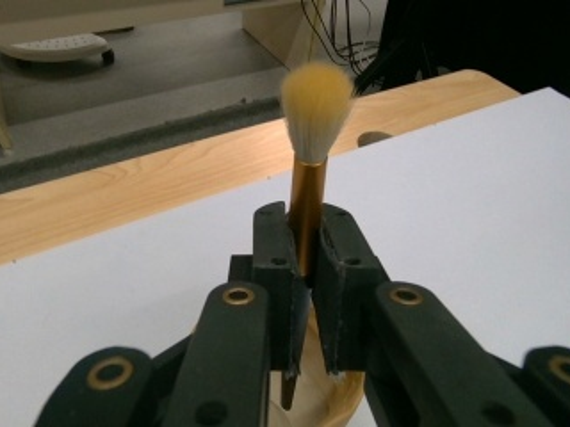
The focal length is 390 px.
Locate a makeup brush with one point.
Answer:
(314, 134)

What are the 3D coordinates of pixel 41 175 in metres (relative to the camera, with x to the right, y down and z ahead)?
(-0.771, -0.122, 1.173)

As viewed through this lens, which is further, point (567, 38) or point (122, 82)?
point (122, 82)

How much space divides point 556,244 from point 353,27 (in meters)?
1.691

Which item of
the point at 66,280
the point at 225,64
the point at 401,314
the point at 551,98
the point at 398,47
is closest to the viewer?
the point at 401,314

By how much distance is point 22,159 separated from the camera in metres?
1.208

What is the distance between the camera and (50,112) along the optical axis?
1371 mm

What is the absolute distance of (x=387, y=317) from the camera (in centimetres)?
6.8

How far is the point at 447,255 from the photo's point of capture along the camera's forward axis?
29.8 cm

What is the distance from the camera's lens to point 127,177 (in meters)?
0.347

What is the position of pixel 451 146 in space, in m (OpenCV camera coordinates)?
(0.164, -0.066, 0.392)

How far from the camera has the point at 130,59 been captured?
1.675m

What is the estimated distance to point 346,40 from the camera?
1784mm

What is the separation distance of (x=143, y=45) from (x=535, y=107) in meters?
1.762

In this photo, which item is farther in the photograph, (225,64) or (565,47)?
(225,64)

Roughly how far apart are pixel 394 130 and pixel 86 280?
34.4 cm

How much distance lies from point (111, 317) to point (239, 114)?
52.12 inches

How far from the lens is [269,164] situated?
1.240ft
